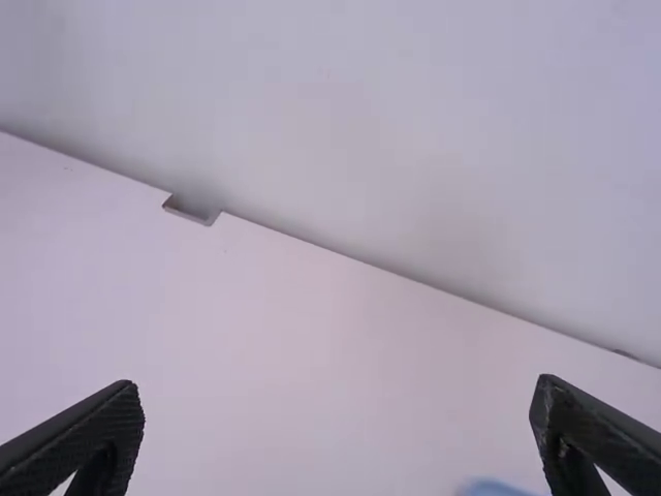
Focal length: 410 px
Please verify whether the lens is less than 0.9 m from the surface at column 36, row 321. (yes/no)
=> yes
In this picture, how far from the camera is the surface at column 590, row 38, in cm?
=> It's about 30.9 cm away.
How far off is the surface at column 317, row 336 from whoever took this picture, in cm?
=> 41.8 cm.
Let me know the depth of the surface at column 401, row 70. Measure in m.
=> Around 0.362 m.
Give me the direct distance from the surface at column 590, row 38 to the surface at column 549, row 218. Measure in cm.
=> Roughly 17.2 cm.
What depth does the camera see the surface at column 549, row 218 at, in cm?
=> 41.9 cm or so.
